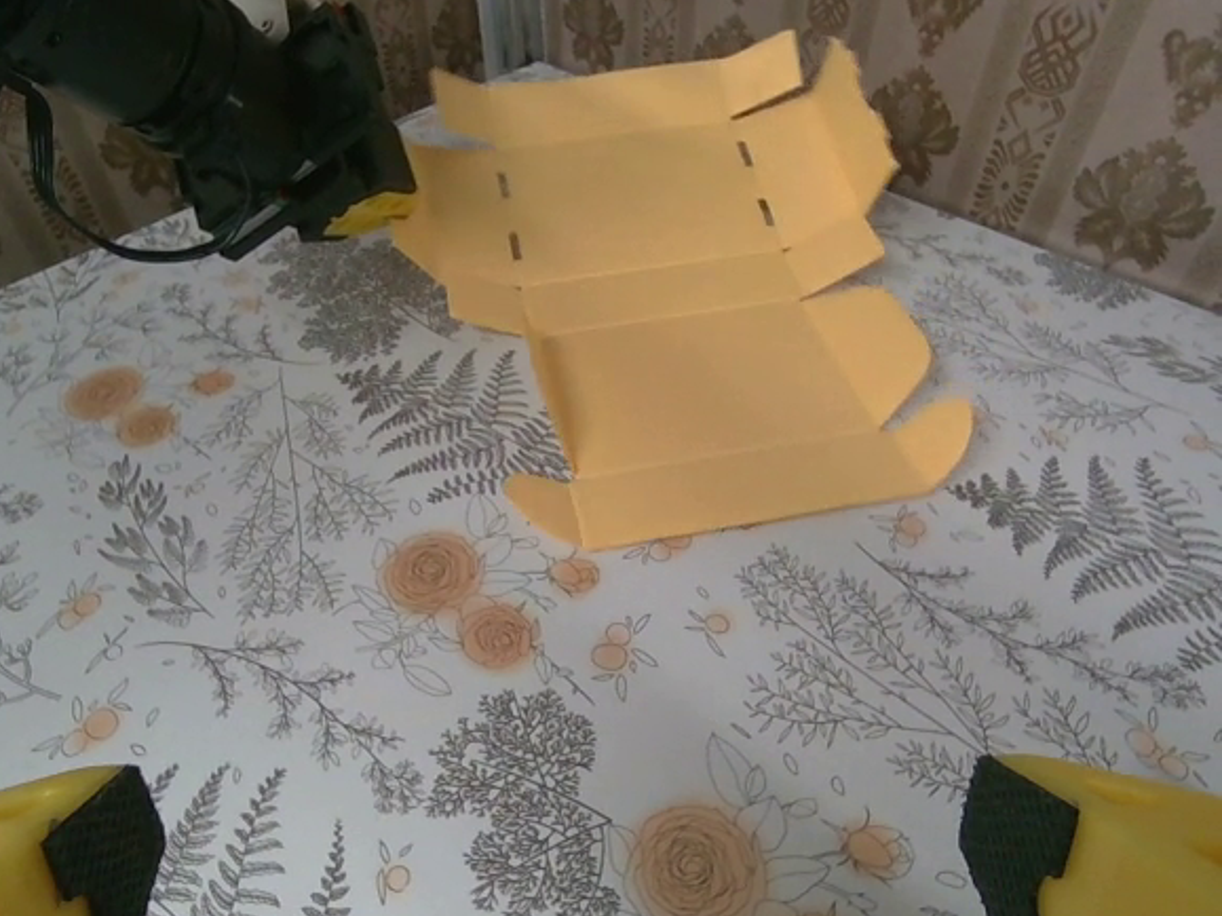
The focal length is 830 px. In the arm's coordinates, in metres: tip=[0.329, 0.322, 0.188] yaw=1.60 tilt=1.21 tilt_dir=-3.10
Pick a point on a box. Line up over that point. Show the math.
Box: pixel (716, 300)
Spot straight below the gripper: below the image
Offset right in the image ≈ 0.083 m
Offset up in the image ≈ 0.333 m
Image right, in the arm's axes = (cos(yaw), sin(yaw)) = (cos(1.60), sin(1.60)) = (-0.029, 1.000)
Image up, in the arm's axes = (-sin(yaw), cos(yaw)) = (-1.000, -0.029)
Move = offset right · image right + offset up · image up = 0.083 · (-0.029, 1.000) + 0.333 · (-1.000, -0.029) = (-0.335, 0.073) m
Goal = tip + move = (0.329, 0.322) + (-0.335, 0.073) = (-0.006, 0.395) m
Distance to move = √((-0.335)² + 0.073²) = 0.343 m
Lined up to begin with (within 0.02 m)? 0.343 ≥ 0.02, so no
